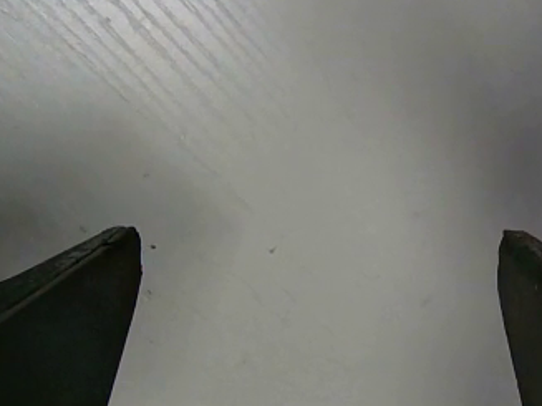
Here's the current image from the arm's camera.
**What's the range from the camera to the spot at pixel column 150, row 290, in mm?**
229

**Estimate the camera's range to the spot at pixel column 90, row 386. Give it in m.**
0.128

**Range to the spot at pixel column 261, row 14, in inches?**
8.5

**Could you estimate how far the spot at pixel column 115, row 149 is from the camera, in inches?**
8.1

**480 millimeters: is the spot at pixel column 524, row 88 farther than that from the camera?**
No.

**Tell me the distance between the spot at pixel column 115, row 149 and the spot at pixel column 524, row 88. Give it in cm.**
19.8

